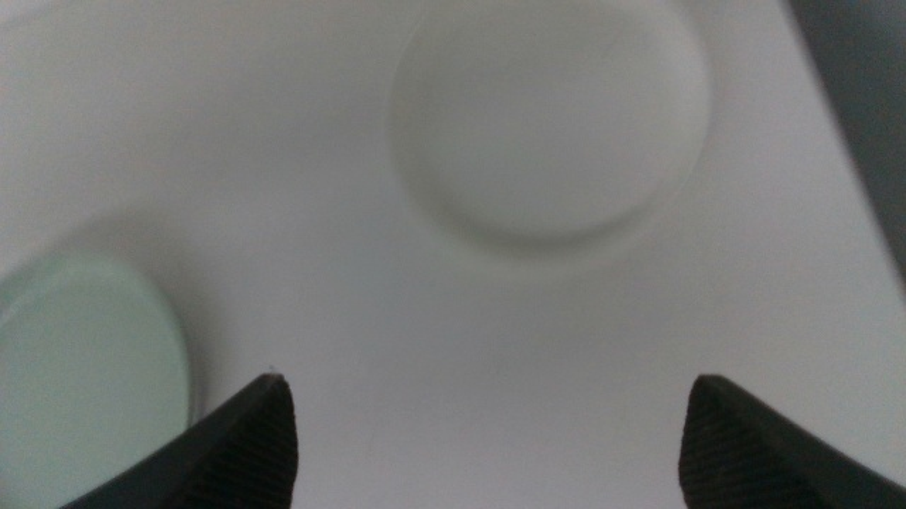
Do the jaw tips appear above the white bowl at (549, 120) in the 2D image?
no
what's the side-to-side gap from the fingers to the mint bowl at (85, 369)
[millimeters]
256 millimeters to the left
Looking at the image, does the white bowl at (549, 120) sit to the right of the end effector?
yes
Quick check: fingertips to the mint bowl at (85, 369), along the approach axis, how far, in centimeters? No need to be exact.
28 centimeters
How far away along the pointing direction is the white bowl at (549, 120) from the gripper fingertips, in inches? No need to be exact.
12 inches
